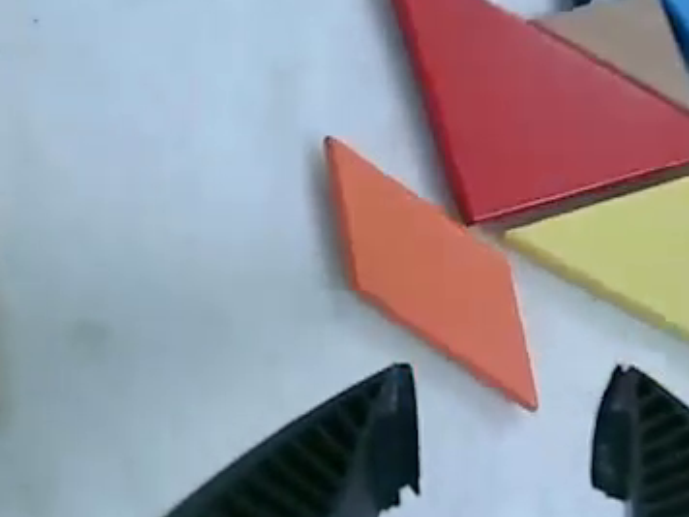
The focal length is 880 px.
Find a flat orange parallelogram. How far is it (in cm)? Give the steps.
Position in the image: (426, 266)
Opposite edges: (396, 323), (463, 228)
Apparent size = sqrt((463 - 396)^2 + (323 - 228)^2) = 116 px
Physical size ≈ 2.8 cm
Distance = focal length * physical size / apparent size = 880 * 2.8 / 116 = 21.2 cm
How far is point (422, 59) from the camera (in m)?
0.213
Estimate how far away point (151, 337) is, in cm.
19.6
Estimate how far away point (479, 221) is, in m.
0.215
